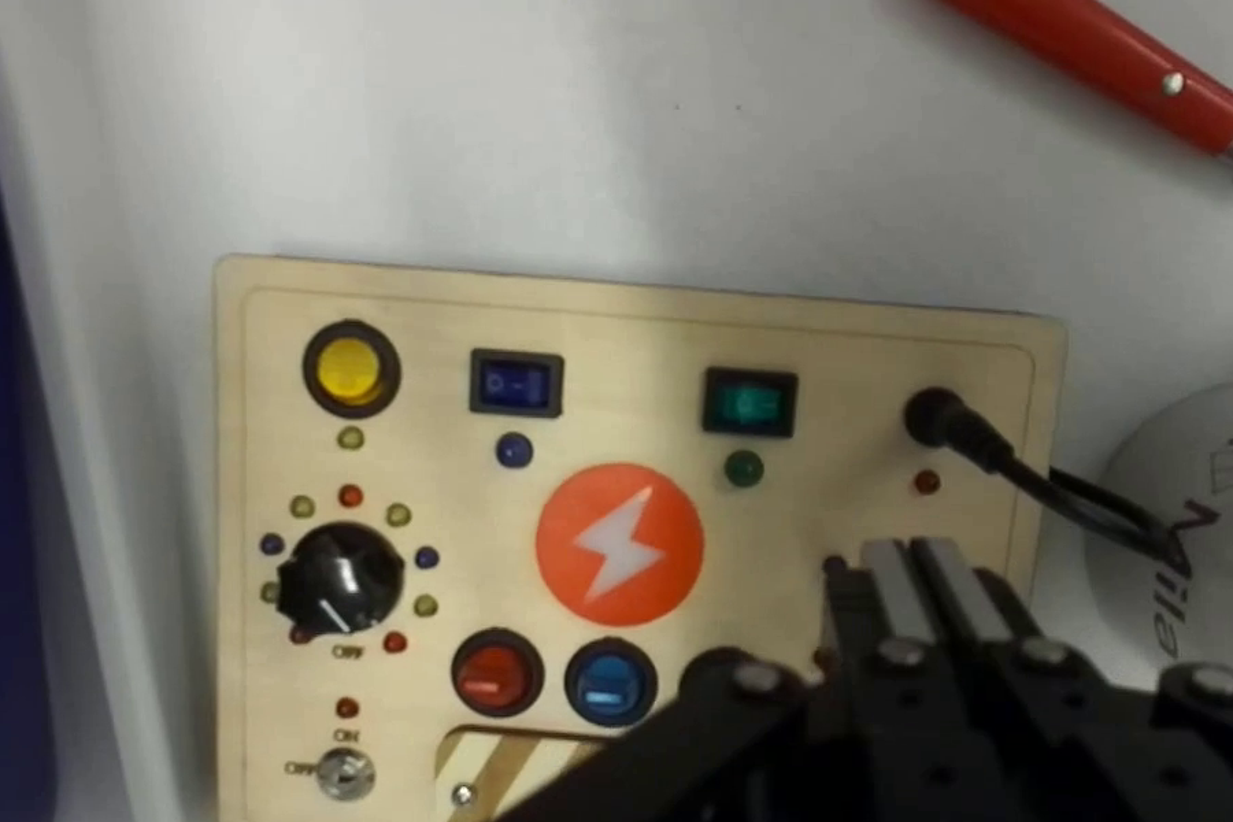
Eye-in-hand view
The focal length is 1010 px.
> Quick one: depth of the toggle switch?
0.249 m
> For a two-finger grasp, how wide is the black knob?
0.027 m
> What's the camera's distance to the blue rocker?
0.229 m
